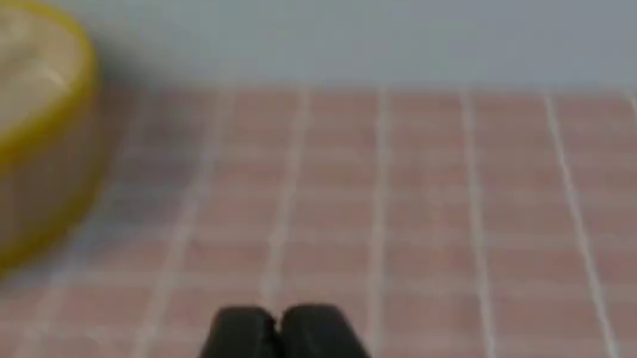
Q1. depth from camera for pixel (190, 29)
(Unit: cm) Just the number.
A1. 65.2

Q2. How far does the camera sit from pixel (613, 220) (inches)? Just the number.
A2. 21.0

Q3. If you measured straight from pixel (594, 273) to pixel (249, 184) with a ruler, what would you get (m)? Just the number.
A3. 0.178

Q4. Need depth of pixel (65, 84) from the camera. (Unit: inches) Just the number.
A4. 23.3

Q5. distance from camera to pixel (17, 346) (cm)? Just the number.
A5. 45.4

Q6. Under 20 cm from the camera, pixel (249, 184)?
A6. Nope

